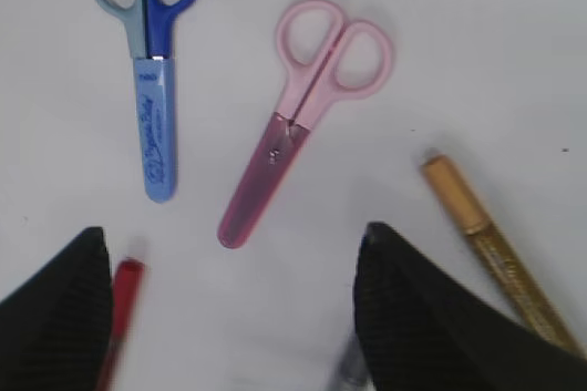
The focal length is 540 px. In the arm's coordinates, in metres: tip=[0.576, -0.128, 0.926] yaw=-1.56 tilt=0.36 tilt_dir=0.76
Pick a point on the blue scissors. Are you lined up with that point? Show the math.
Blue scissors: pixel (146, 75)
Spot straight below the gripper: (295, 137)
Offset right in the image ~ -0.071 m
Offset up in the image ~ 0.027 m
Image right, in the arm's axes = (cos(yaw), sin(yaw)) = (cos(-1.56), sin(-1.56)) = (0.011, -1.000)
Image up, in the arm's axes = (-sin(yaw), cos(yaw)) = (1.000, 0.011)
Move = offset right * image right + offset up * image up = -0.071 * (0.011, -1.000) + 0.027 * (1.000, 0.011) = (0.026, 0.071) m
Target = tip + move = (0.576, -0.128) + (0.026, 0.071) = (0.602, -0.057) m
Distance to move = sqrt(0.026**2 + 0.071**2) = 0.076 m
Lined up (within 0.02 m)? 0.076 >= 0.02, so no
